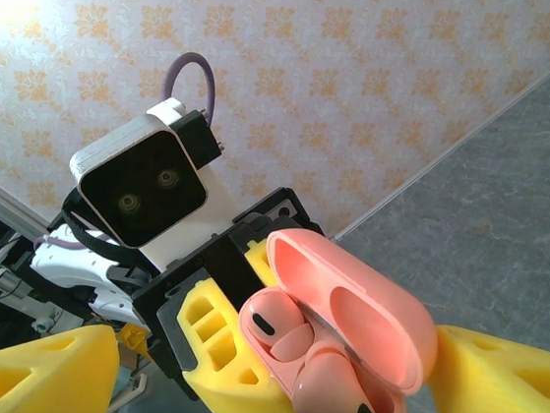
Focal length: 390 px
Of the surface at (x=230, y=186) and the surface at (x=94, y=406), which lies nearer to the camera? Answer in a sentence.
Between the surface at (x=230, y=186) and the surface at (x=94, y=406), the one closer to the camera is the surface at (x=94, y=406).

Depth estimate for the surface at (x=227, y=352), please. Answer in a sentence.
The surface at (x=227, y=352) lies at roughly 12.9 cm from the camera.

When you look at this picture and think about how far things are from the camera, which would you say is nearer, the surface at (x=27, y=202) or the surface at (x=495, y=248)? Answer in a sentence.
The surface at (x=27, y=202) and the surface at (x=495, y=248) differ in depth, and the closer of them is the surface at (x=495, y=248).

